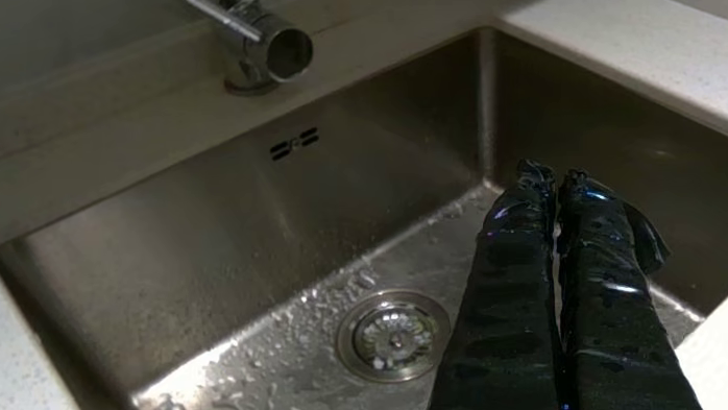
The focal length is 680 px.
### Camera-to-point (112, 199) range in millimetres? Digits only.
584

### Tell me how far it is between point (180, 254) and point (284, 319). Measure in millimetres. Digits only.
139

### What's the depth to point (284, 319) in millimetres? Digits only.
727

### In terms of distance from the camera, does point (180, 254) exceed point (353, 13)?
No.

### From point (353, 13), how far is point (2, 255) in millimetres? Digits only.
411

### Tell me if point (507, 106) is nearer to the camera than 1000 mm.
Yes.

